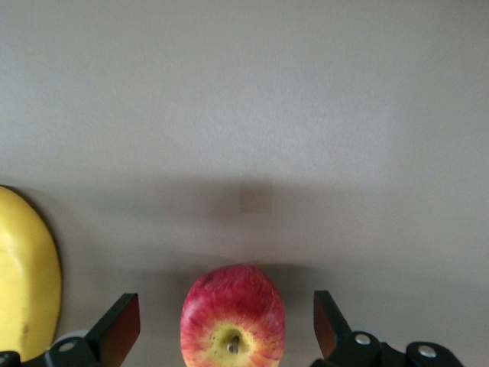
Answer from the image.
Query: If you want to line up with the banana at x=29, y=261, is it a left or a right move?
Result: left
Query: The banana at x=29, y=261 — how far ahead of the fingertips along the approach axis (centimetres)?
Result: 3.7cm
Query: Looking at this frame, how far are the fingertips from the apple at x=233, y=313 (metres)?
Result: 0.015m
